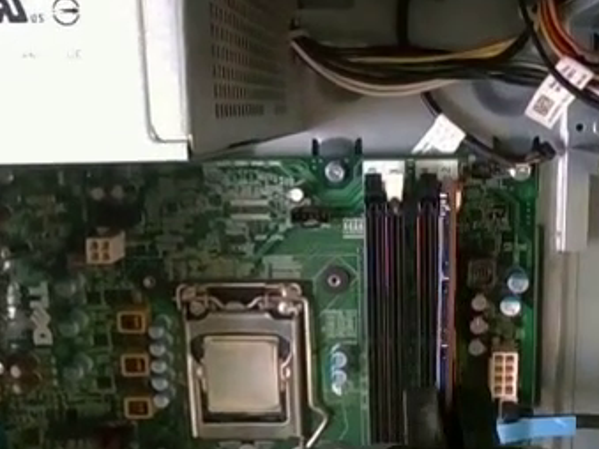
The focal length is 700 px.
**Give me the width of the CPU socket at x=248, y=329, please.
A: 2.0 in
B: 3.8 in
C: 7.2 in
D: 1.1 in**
A

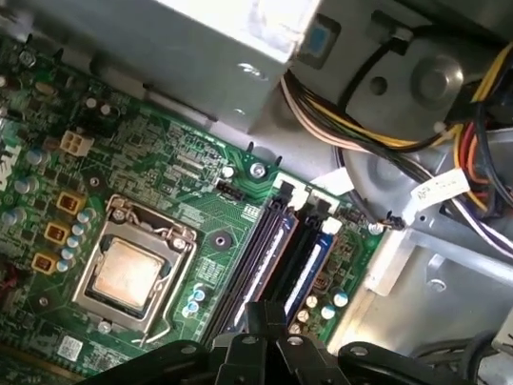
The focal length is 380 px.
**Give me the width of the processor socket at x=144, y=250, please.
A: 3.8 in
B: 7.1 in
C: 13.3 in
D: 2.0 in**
D

